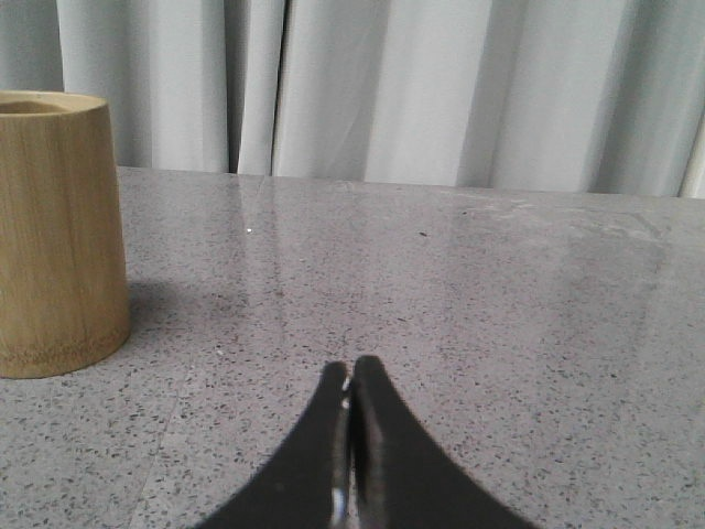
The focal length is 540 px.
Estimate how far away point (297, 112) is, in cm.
64.7
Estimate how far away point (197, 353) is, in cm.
30.0
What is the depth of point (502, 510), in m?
0.063
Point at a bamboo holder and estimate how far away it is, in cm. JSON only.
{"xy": [55, 233], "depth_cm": 24.4}
